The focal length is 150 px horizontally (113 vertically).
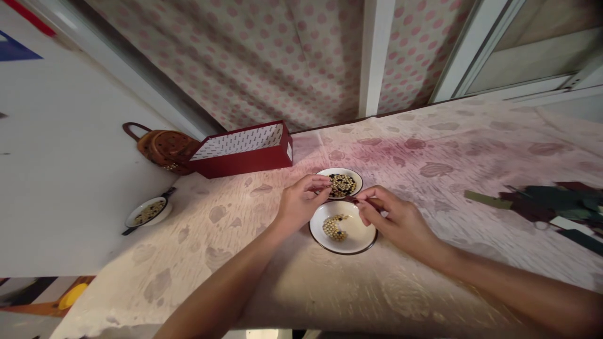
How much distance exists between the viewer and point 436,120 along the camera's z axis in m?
0.465

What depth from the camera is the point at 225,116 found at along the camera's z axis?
727 mm

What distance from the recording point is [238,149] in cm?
64.7

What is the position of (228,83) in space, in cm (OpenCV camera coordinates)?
(-26.3, -44.7, 58.7)

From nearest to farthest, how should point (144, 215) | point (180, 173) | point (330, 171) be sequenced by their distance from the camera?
point (330, 171), point (144, 215), point (180, 173)

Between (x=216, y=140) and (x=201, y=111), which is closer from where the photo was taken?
(x=216, y=140)

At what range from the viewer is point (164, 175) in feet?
1.797

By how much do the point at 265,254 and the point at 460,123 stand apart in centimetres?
66.1

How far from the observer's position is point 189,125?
2.132 feet

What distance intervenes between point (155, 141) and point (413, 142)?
0.832m

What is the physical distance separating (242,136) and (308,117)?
35.7 centimetres

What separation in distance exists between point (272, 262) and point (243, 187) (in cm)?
26.5

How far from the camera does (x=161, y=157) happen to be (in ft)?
1.697

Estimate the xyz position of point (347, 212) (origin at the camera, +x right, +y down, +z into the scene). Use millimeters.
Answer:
(107, 120, 299)

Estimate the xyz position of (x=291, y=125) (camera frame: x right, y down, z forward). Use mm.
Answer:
(-15, -291, 758)

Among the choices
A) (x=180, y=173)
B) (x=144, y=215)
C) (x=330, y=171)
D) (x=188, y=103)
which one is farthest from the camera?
(x=188, y=103)

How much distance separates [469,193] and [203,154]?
0.735 m

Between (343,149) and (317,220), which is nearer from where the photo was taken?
(317,220)

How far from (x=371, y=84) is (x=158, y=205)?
86.3 cm

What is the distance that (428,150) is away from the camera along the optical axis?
0.385 meters

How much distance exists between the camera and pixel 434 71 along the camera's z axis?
55.1 cm

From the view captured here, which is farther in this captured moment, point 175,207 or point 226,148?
point 226,148

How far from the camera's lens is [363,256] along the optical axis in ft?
0.802
